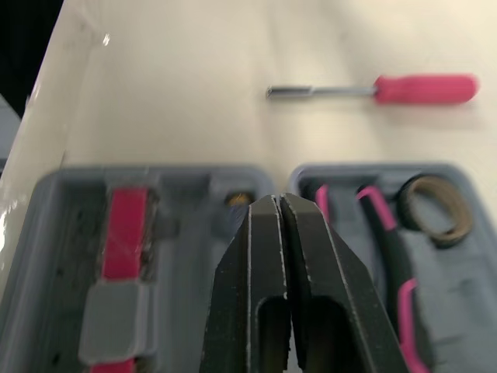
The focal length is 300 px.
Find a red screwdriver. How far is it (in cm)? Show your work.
Pixel: (437, 88)
Endpoints: (268, 88), (477, 88)
Apparent size = 477 − 268 = 209 px
Real size ≈ 16.6 cm
Depth = focal length × real size / apparent size = 300 × 16.6 / 209 = 23.8 cm
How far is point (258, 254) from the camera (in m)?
0.065
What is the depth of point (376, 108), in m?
0.231
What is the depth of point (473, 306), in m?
0.156
